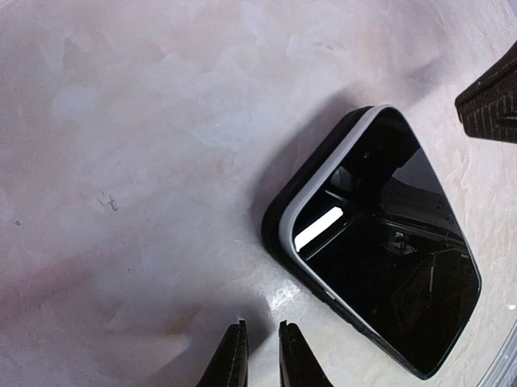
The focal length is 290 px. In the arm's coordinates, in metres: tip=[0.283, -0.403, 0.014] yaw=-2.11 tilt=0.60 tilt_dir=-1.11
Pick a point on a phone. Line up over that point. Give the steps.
Phone: at (361, 225)
Going straight down, the gripper lands at: (257, 328)
Gap right in the image ≈ 0.040 m
Gap up in the image ≈ 0.038 m
Image right, in the arm's axes = (cos(yaw), sin(yaw)) = (cos(-2.11), sin(-2.11)) = (-0.513, -0.858)
Image up, in the arm's axes = (-sin(yaw), cos(yaw)) = (0.858, -0.513)
Move = gap right · image right + gap up · image up = 0.040 · (-0.513, -0.858) + 0.038 · (0.858, -0.513) = (0.012, -0.054) m
Target = tip + move = (0.283, -0.403) + (0.012, -0.054) = (0.295, -0.457) m
Distance to move = √(0.012² + (-0.054)²) = 0.055 m
Lined up to begin with (within 0.02 m)? 0.055 ≥ 0.02, so no
